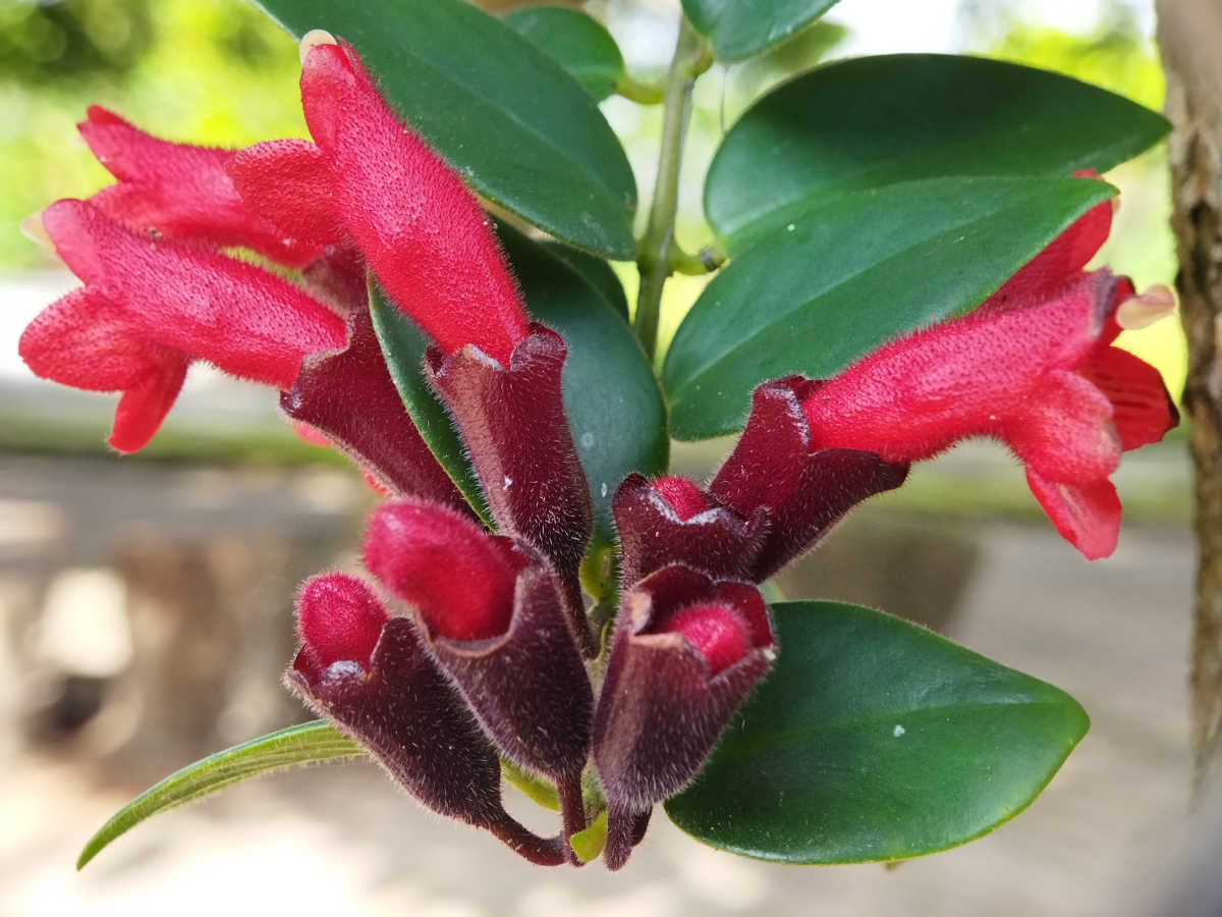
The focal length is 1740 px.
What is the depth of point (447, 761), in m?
0.165
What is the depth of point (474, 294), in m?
0.165
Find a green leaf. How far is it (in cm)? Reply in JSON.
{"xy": [909, 135], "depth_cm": 20.2}
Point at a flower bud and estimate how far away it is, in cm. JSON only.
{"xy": [493, 636], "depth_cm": 15.0}
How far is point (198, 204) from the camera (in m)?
0.194
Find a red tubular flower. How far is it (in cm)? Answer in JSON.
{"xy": [442, 298], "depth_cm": 16.5}
